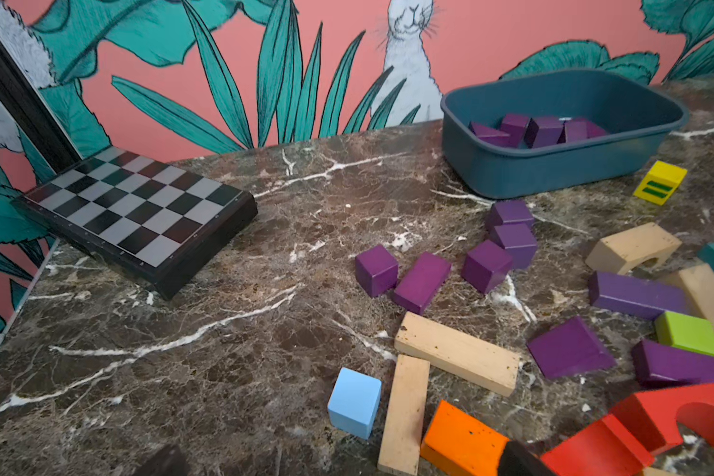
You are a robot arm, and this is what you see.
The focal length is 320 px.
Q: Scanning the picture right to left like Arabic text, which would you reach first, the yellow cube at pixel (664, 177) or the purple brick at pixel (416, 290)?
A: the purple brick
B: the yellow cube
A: B
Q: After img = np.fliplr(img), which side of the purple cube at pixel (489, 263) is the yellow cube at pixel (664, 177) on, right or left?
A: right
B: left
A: B
